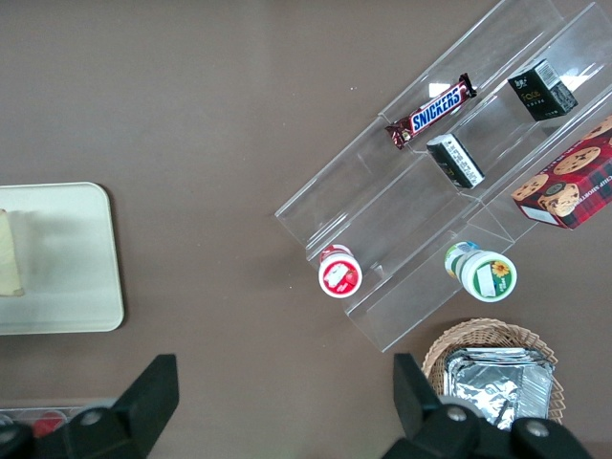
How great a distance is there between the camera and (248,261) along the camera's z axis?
2.100 feet

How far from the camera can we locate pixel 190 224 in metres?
0.633

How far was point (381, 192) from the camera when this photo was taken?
24.19 inches

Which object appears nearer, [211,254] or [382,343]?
[382,343]

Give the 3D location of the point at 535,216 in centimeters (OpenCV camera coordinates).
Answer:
(25.7, -1.2, 43.7)

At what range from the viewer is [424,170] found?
2.009ft

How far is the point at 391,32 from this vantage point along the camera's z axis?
1.889 ft

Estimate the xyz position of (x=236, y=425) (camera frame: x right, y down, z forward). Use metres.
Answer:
(-0.136, 0.359, 0.690)

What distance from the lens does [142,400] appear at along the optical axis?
4.50 inches

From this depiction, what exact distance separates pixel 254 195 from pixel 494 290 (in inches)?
15.17

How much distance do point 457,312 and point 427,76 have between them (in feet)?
1.290

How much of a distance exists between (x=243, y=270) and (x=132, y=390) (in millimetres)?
532

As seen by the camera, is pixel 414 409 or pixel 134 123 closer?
pixel 414 409

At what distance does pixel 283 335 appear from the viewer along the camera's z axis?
25.95 inches

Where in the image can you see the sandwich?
(8, 255)

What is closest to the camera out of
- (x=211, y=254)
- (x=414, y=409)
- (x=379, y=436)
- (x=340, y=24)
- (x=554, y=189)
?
(x=414, y=409)

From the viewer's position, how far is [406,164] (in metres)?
0.607

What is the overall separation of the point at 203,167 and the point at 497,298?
46.4 cm
